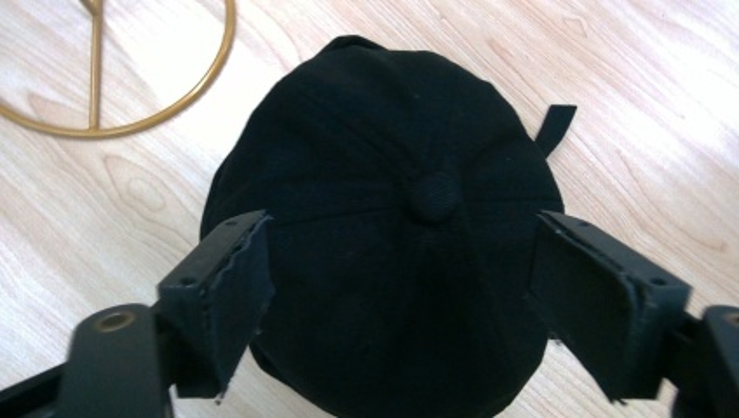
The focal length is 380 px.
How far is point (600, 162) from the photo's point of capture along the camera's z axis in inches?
10.03

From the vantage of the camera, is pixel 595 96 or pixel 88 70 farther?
pixel 595 96

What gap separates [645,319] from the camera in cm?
6.2

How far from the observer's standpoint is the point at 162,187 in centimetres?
21.7

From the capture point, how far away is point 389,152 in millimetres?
136

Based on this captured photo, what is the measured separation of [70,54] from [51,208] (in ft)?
0.30

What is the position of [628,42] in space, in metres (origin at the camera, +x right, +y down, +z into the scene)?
(0.190, -0.122, 0.275)

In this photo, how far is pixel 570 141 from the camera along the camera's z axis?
0.26 m

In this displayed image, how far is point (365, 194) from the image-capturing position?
0.410 ft

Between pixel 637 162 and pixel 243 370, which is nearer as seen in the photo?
pixel 243 370

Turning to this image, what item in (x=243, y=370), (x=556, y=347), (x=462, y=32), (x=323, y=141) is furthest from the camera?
(x=462, y=32)

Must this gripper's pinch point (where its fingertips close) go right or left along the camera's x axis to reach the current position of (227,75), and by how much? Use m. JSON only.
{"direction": "left", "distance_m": 0.096}

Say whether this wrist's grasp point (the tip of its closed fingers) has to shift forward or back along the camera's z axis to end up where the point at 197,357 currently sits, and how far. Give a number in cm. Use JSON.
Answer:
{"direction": "back", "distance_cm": 4.8}

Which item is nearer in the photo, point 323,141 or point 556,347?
point 323,141

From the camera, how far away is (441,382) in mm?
136

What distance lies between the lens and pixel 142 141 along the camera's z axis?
22.0cm

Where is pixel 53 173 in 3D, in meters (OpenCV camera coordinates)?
(-0.178, -0.020, 0.211)

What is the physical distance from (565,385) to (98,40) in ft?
1.15

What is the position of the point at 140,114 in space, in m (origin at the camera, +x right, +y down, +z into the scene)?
(-0.135, -0.056, 0.222)

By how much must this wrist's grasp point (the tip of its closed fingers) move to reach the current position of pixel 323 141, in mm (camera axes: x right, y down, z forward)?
(-25, -30, 19)

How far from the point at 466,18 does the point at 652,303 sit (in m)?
0.25

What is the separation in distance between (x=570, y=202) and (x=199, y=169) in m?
0.23

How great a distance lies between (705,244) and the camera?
256 millimetres

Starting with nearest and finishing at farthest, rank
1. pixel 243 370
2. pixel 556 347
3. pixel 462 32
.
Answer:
pixel 243 370 → pixel 556 347 → pixel 462 32

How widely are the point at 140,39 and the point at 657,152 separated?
0.35m

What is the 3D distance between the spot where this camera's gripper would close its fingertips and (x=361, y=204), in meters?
0.02

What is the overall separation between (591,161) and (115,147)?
0.980 feet
